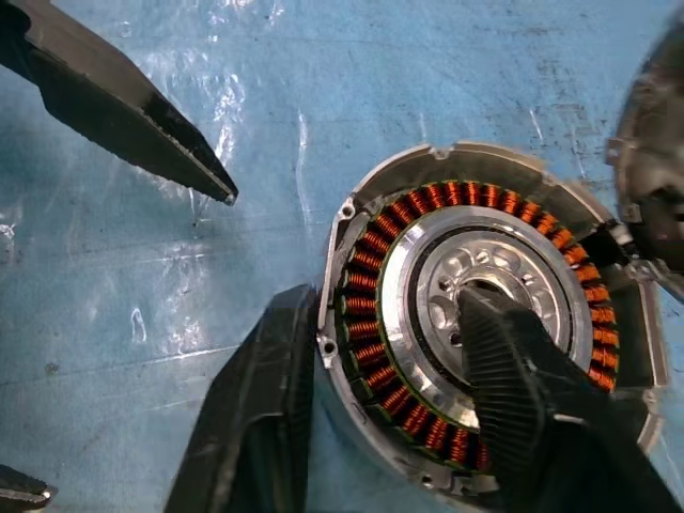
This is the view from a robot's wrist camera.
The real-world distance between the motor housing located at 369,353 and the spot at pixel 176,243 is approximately 67 mm.
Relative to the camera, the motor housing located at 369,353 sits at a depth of 99 mm.
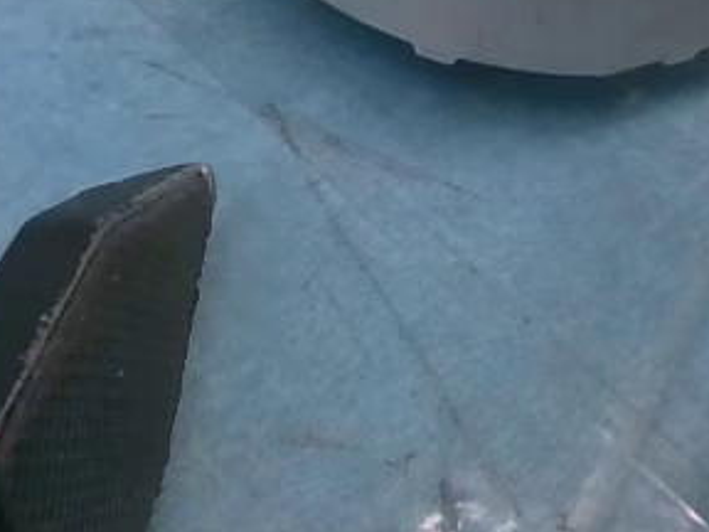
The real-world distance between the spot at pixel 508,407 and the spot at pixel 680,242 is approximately 34 mm.
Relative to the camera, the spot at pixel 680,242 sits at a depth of 121 mm.
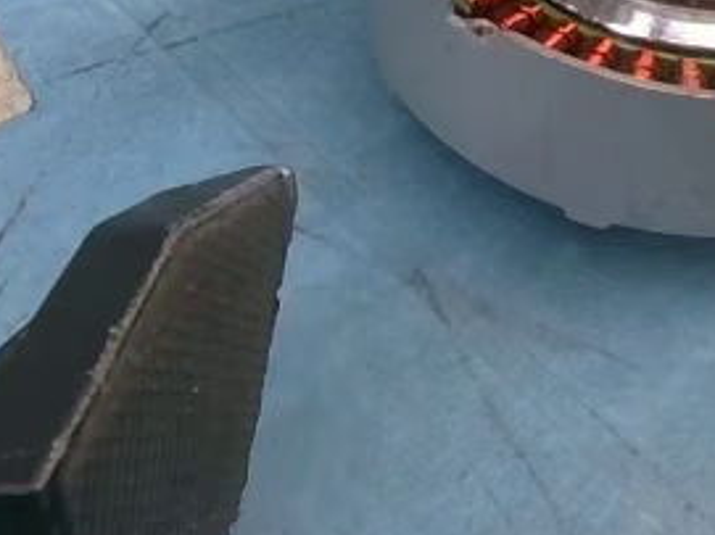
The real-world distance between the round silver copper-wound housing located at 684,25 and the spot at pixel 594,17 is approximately 11 mm.
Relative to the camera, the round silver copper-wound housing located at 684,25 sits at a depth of 123 mm.
